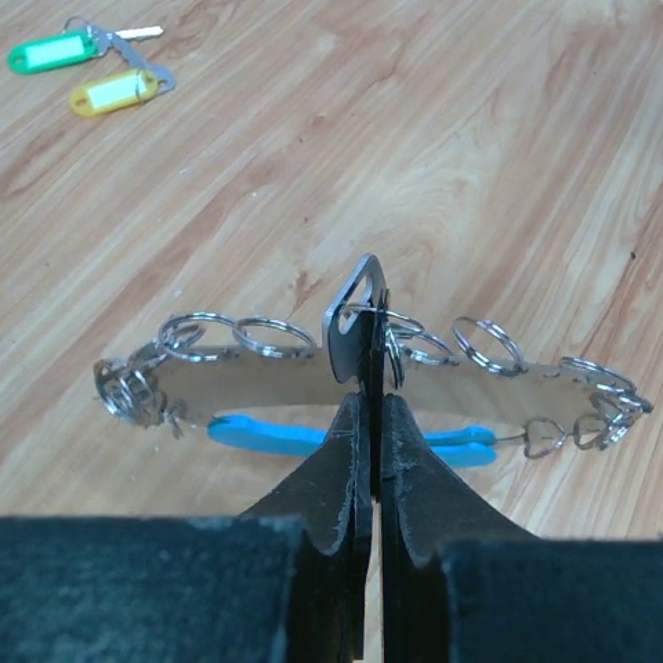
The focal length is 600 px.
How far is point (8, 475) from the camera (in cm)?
24.3
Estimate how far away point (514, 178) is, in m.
0.342
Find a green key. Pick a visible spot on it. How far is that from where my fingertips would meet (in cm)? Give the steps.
Where the fingertips would meet: pixel (375, 407), depth ~ 14.9 cm
Green key: pixel (46, 54), depth ~ 33.6 cm
Forward = object depth - fingertip depth = 33.6 - 14.9 = 18.7 cm
Right of the fingertips ~ -18.9 cm
Down from the fingertips ~ -17.8 cm
Total distance = sqrt(forward**2 + right**2 + down**2) = sqrt(18.7**2 + (-18.9)**2 + (-17.8)**2) = 32.0 cm
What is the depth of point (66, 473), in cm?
24.6
